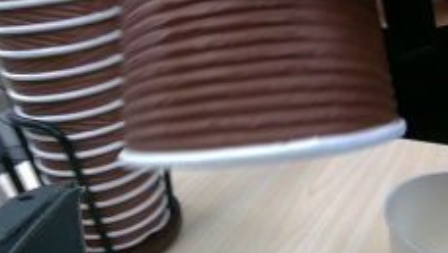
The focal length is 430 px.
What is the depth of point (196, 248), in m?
0.342
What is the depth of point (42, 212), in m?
0.077
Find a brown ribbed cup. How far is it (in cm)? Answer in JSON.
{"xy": [257, 67], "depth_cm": 9.6}
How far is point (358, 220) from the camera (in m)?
0.351
